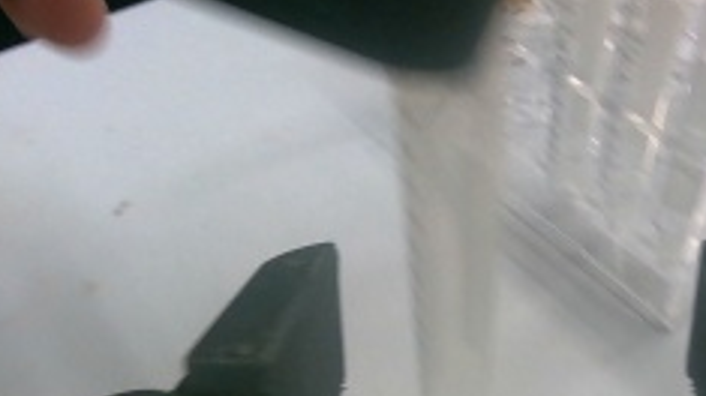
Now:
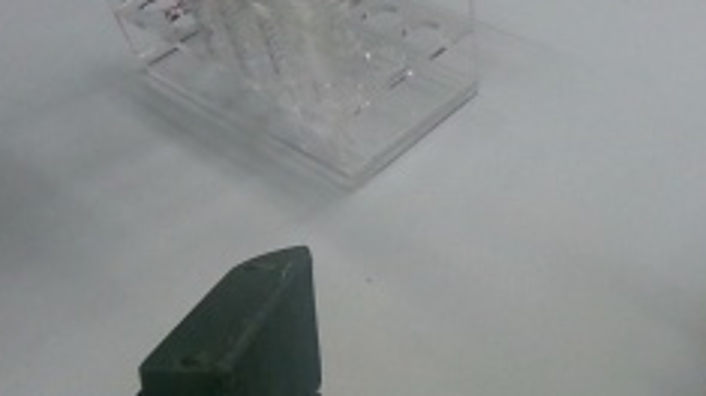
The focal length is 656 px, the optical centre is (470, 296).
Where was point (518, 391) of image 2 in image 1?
out of view
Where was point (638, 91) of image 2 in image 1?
out of view
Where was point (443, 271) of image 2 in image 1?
out of view
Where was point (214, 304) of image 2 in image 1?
on the gripper
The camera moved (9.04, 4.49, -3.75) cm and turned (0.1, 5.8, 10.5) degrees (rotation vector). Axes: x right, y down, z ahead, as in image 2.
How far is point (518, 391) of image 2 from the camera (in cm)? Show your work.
Same point in image 1: out of view, so can't triangulate
Depth by eye ≈ 20.1 cm
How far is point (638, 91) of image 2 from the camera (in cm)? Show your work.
Same point in image 1: out of view, so can't triangulate
Depth by eye ≈ 28.7 cm
